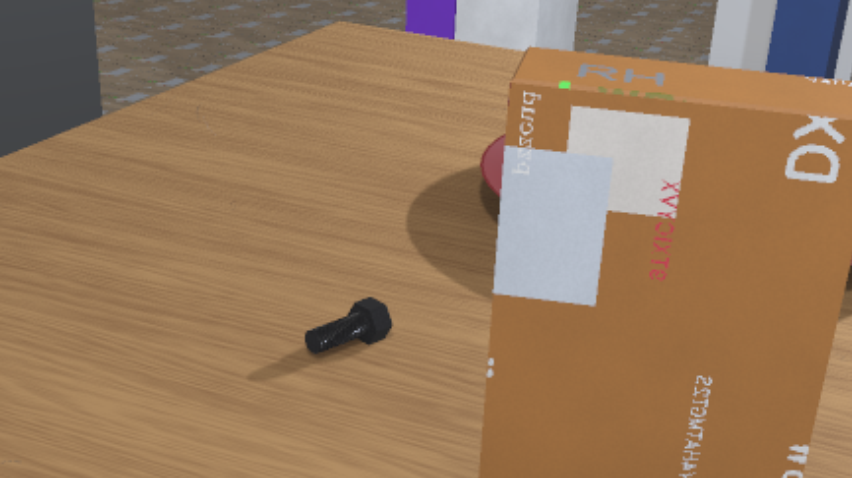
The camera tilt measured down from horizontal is 23°.
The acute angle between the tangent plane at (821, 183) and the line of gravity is 0°.
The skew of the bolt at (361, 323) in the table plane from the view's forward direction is 45°.
